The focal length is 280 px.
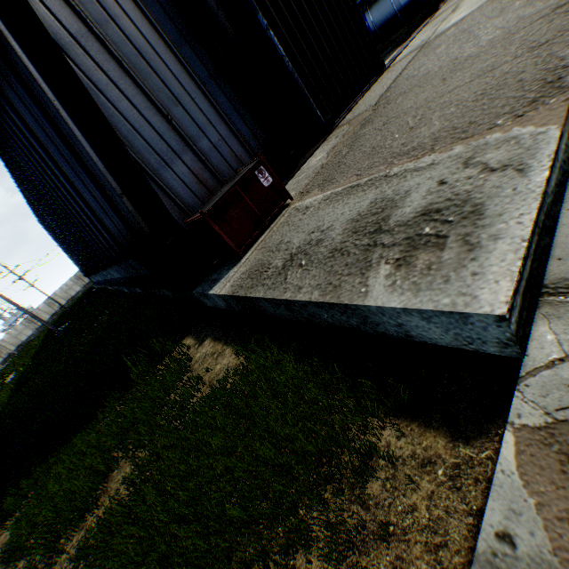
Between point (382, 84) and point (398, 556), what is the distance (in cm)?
1165

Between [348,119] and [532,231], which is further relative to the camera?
[348,119]

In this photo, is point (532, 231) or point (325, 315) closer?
point (532, 231)

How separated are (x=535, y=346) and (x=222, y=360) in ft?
13.7

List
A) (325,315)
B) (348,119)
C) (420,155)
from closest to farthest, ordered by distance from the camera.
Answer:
1. (325,315)
2. (420,155)
3. (348,119)

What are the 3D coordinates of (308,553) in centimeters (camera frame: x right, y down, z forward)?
(19, 204, 216)

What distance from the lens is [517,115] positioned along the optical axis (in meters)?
3.23

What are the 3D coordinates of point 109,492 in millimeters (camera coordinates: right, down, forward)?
(-2653, 3166, 4320)

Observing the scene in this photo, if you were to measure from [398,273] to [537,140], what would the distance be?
1.87 m

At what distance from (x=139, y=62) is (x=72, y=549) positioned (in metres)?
8.83

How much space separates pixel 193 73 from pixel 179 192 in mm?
2981

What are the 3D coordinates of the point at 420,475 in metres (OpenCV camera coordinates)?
(0.99, 1.38, 2.06)

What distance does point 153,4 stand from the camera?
6391mm

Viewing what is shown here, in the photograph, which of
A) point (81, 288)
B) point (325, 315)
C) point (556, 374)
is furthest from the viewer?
point (81, 288)

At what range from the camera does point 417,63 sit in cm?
841

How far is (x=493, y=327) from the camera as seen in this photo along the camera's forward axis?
6.31 ft

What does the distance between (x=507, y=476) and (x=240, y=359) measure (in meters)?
3.58

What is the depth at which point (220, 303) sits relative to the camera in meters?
5.85

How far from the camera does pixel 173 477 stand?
3.42 m

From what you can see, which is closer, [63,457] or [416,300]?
[416,300]

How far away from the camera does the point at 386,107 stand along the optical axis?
23.5 feet

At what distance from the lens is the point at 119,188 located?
5684 mm

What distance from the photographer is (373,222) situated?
358 cm
